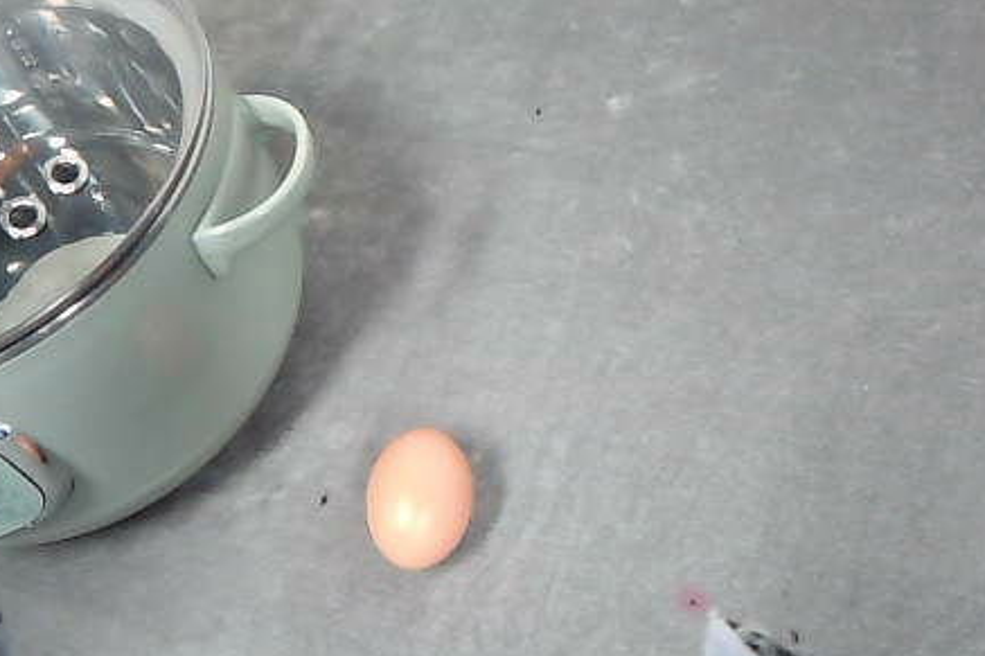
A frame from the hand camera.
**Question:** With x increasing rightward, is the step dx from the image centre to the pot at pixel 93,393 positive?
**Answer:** No

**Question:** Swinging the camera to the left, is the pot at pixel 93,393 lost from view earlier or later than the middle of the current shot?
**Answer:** Later

